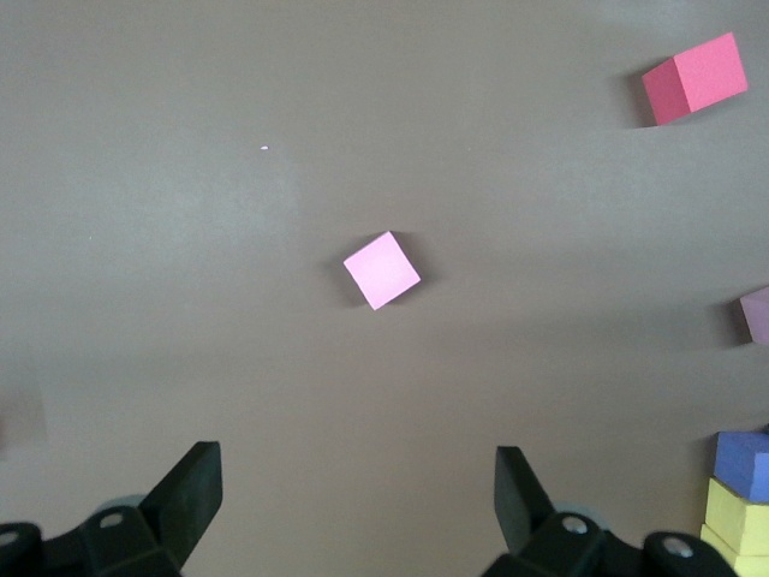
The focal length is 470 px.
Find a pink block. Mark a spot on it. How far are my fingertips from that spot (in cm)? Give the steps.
Where the fingertips would meet: at (358, 469), depth ≈ 16.4 cm
Pink block: at (382, 269), depth ≈ 49.4 cm
Forward = object depth - fingertip depth = 49.4 - 16.4 = 33.0 cm
Right of the fingertips ≈ 0.5 cm
Down from the fingertips ≈ -8.8 cm
Distance = sqrt(forward^2 + right^2 + down^2) = sqrt(33.0^2 + 0.5^2 + (-8.8)^2) = 34.2 cm
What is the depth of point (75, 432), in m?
0.586
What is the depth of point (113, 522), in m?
0.105
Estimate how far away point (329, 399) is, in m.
0.578
